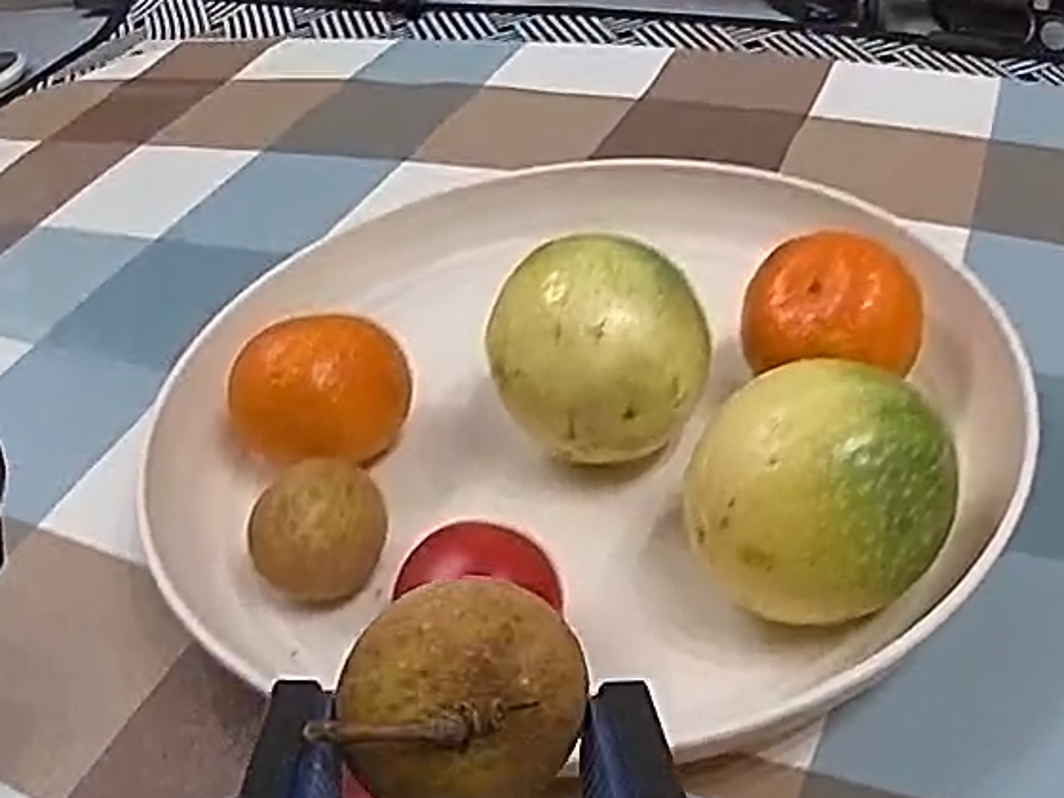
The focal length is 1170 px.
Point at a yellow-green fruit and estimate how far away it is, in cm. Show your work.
Location: (829, 479)
Opposite edges: (724, 589), (920, 393)
Size in the image = sqrt((920 - 724)^2 + (589 - 393)^2) = 277 px
Actual size ≈ 5.5 cm
Distance from the camera = focal length * actual size / size in the image = 1170 * 5.5 / 277 = 23.2 cm
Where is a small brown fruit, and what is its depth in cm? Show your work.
Location: (322, 523)
Opposite edges: (317, 460), (317, 603)
Size in the image = 603 - 460 = 143 px
Actual size ≈ 3.2 cm
Distance from the camera = focal length * actual size / size in the image = 1170 * 3.2 / 143 = 26.2 cm
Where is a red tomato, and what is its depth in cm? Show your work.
Location: (470, 548)
Opposite edges: (408, 555), (555, 568)
Size in the image = sqrt((555 - 408)^2 + (568 - 555)^2) = 148 px
Actual size ≈ 3.0 cm
Distance from the camera = focal length * actual size / size in the image = 1170 * 3.0 / 148 = 23.7 cm
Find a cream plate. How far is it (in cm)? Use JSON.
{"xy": [426, 265], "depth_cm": 36.3}
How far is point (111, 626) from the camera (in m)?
0.285
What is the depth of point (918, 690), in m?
0.229
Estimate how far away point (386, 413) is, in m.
0.297
